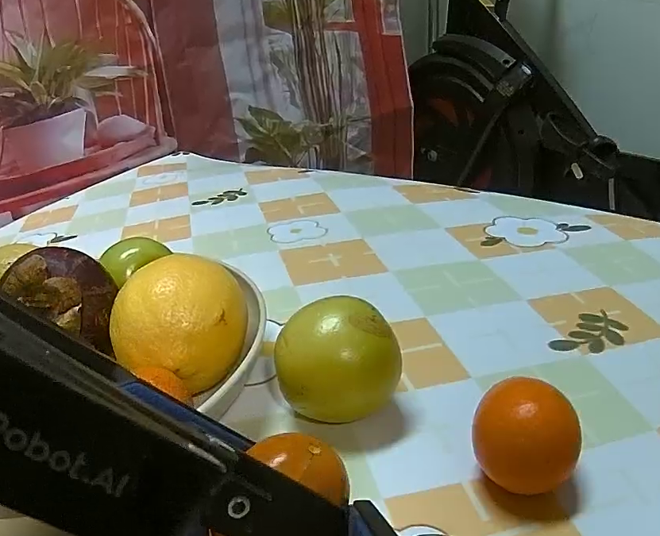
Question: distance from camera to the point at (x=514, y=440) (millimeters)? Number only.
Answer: 167

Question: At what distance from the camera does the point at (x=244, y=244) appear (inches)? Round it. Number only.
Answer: 16

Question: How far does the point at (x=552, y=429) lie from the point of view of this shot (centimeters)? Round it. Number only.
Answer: 16

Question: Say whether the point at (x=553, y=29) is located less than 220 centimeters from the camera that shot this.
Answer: Yes.

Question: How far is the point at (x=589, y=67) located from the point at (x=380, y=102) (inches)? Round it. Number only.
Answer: 20

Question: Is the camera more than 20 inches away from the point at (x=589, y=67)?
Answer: Yes.

